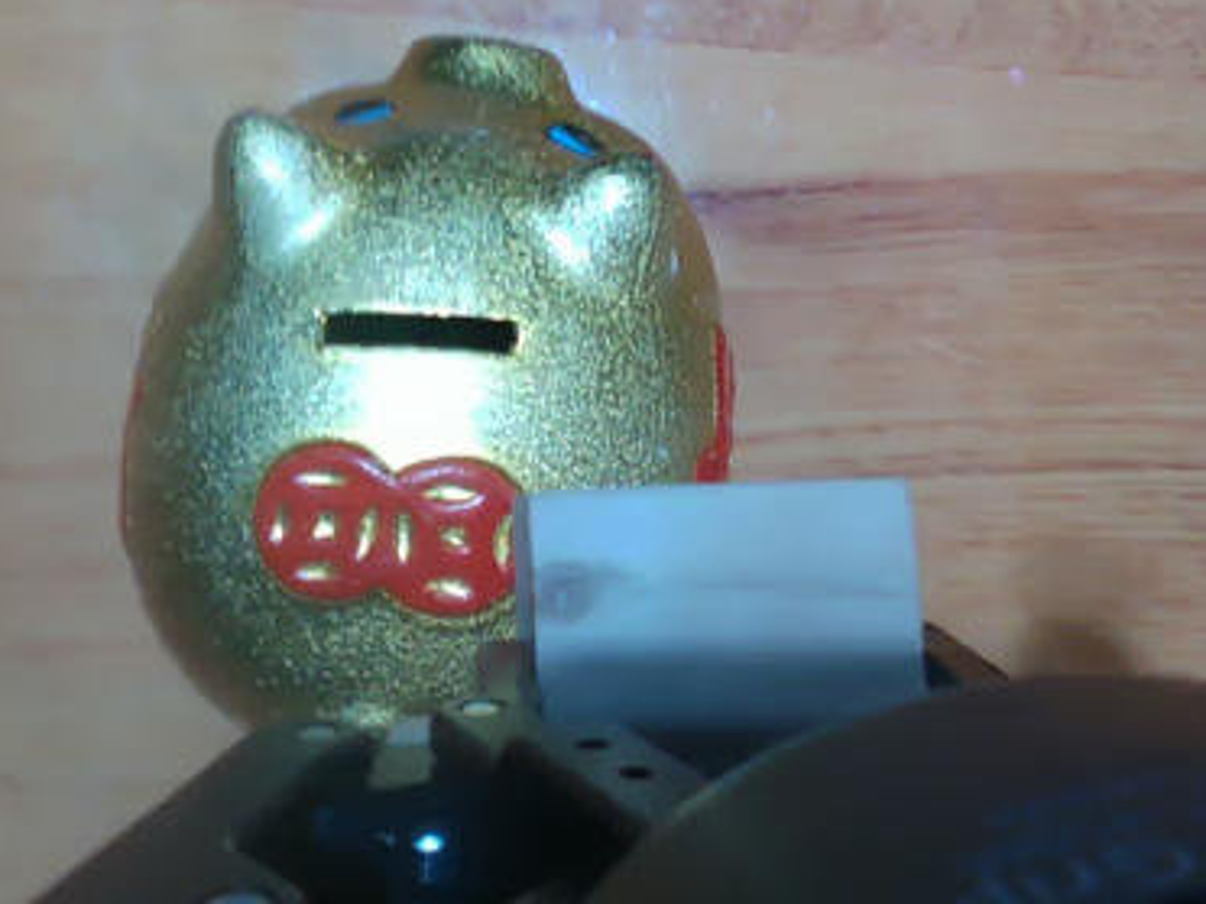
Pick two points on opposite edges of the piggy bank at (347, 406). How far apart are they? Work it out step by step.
Real size ≈ 13.1 cm
Edge pixels: (140, 582), (650, 151)
Size in pixels = √((650 - 140)² + (582 - 151)²) = 668 px
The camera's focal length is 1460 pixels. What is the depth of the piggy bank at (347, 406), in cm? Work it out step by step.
Distance from the camera = focal length × real size / size in pixels = 1460 × 13.1 / 668 = 28.6 cm
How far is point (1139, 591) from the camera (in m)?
0.377
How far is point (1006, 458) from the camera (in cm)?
37.8
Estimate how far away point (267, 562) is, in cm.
26.6
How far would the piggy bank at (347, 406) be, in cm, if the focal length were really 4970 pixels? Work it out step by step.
Distance from the camera = focal length × real size / size in pixels = 4970 × 13.1 / 668 = 97.5 cm
